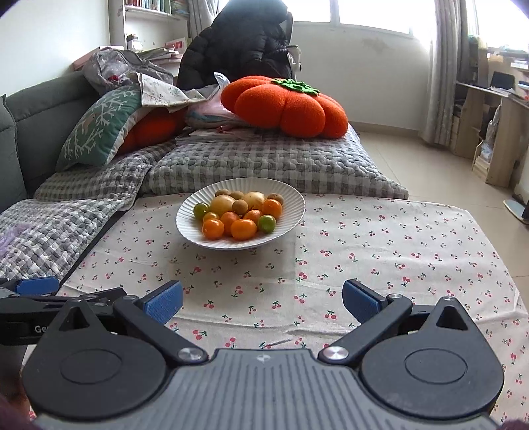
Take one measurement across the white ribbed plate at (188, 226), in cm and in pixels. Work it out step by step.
Actual size ≈ 21.0 cm
Opposite edges: (176, 221), (305, 205)
Apparent size = √((305 - 176)² + (221 - 205)²) = 130 px
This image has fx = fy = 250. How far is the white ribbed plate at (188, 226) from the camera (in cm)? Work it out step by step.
Depth = focal length × actual size / apparent size = 250 × 21.0 / 130 = 40.4 cm
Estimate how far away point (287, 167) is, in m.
0.501
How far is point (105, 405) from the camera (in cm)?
3.3
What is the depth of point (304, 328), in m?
0.262
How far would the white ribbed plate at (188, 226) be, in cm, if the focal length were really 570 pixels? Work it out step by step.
Depth = focal length × actual size / apparent size = 570 × 21.0 / 130 = 92.1 cm
